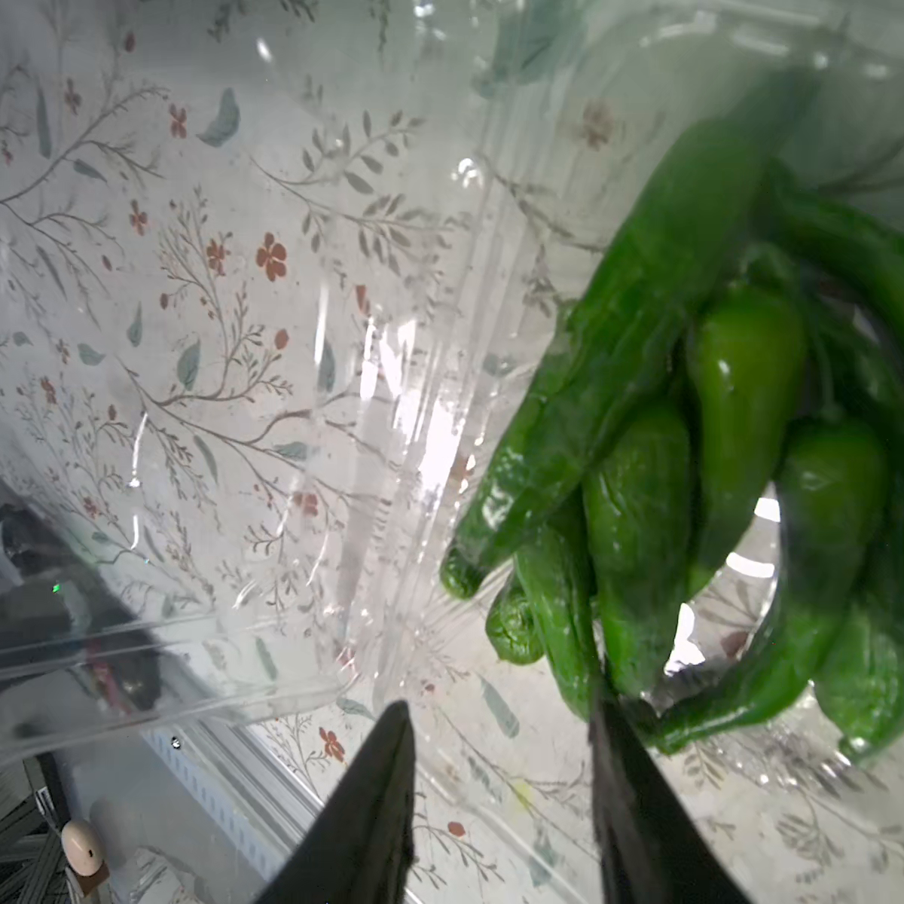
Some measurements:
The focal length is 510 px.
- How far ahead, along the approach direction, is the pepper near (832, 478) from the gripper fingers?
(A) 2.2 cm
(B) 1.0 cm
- B
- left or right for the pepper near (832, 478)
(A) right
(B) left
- A
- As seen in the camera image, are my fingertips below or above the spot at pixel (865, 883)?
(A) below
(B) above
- B
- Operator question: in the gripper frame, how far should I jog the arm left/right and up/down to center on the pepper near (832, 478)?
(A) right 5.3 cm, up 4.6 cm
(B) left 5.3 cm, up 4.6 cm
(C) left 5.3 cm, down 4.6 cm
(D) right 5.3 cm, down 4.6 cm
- A
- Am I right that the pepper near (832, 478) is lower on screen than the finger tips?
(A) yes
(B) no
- B
